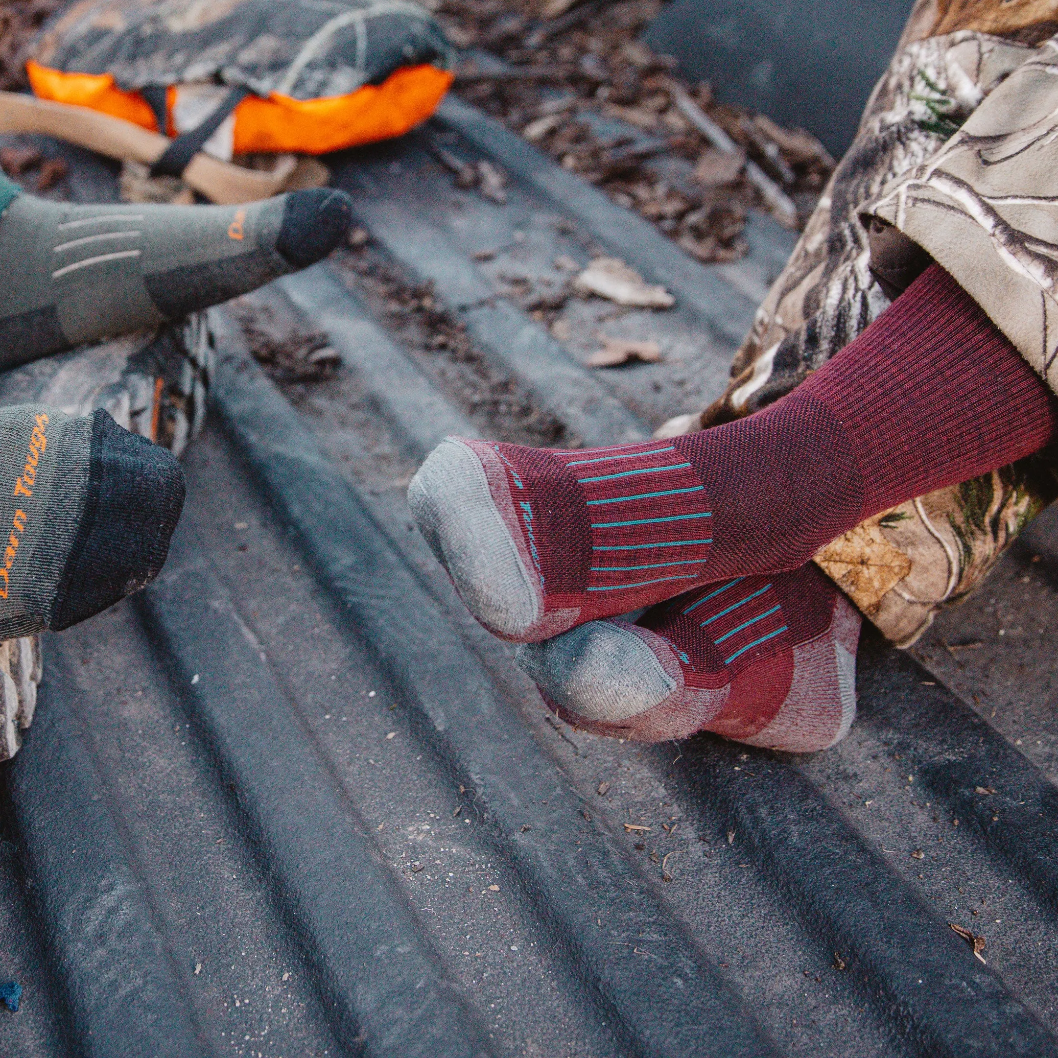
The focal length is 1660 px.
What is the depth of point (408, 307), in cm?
124.5
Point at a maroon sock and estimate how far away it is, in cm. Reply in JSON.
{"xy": [733, 477], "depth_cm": 81.8}
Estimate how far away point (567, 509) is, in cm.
81.3
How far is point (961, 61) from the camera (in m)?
0.89
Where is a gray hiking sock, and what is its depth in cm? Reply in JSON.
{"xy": [112, 273], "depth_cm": 97.3}
